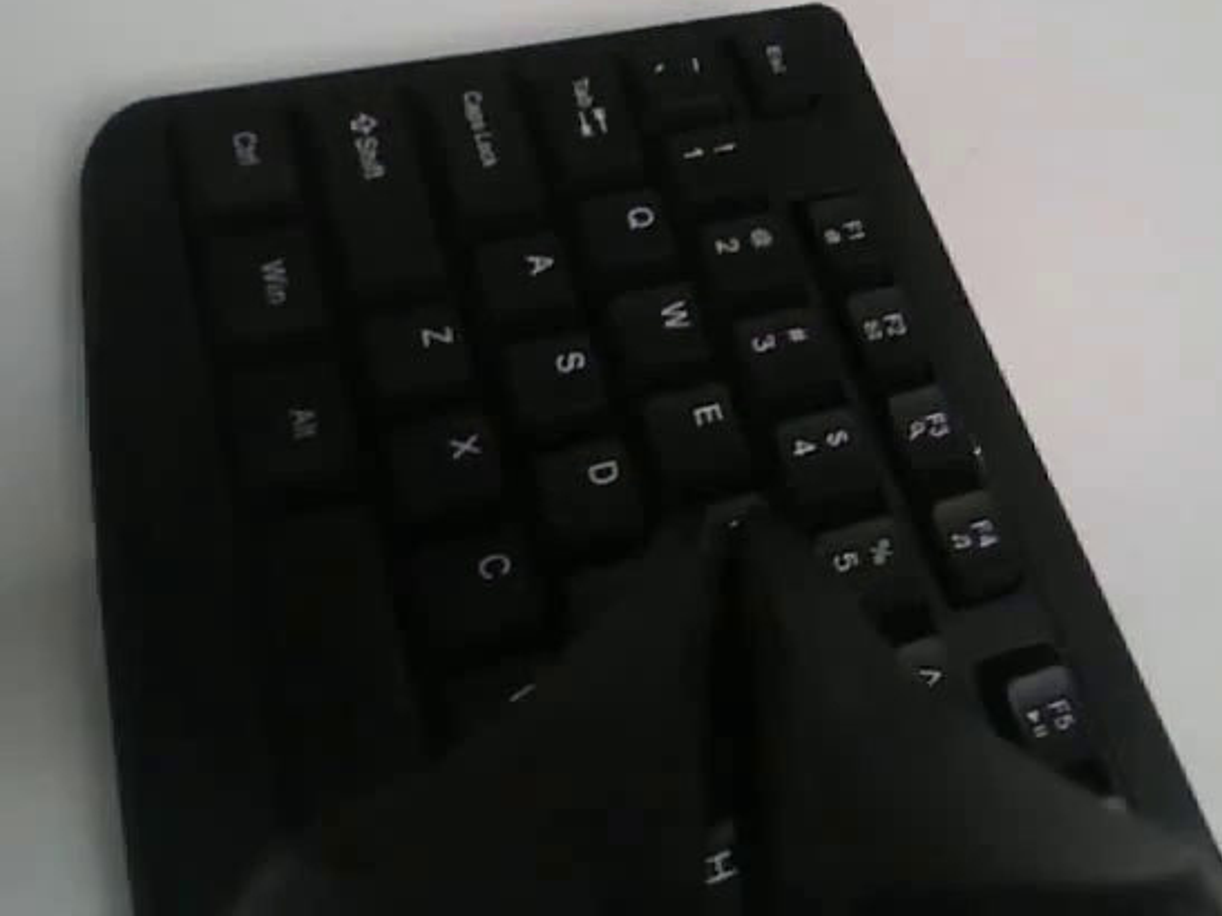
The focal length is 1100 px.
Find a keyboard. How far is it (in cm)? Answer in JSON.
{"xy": [438, 322], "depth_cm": 17.3}
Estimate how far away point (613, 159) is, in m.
0.19
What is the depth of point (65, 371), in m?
0.18
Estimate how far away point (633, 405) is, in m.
0.17
